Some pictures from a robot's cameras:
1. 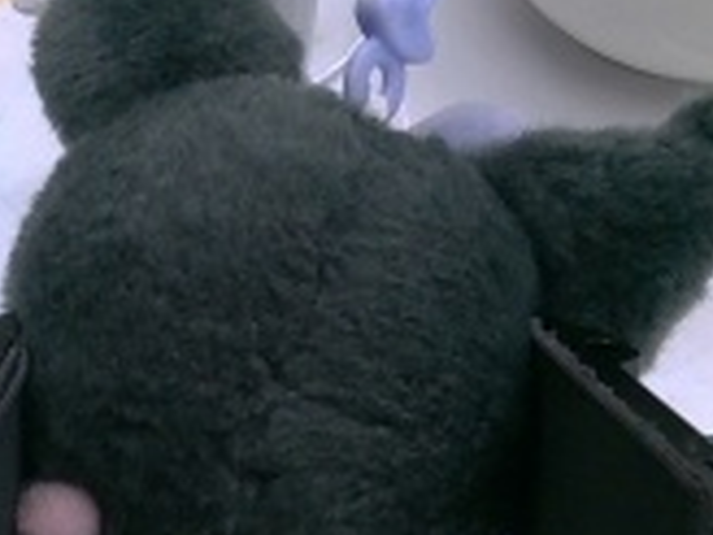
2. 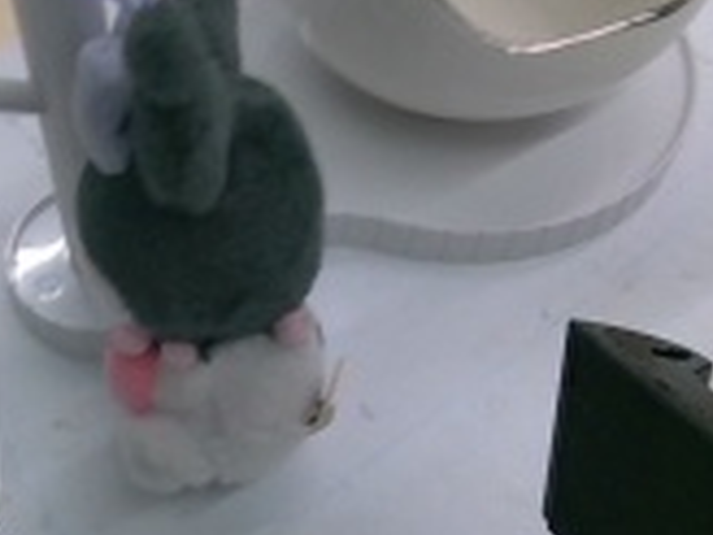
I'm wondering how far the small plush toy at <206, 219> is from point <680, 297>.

I'd say 17cm.

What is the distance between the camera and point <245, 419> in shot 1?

Its depth is about 8cm.

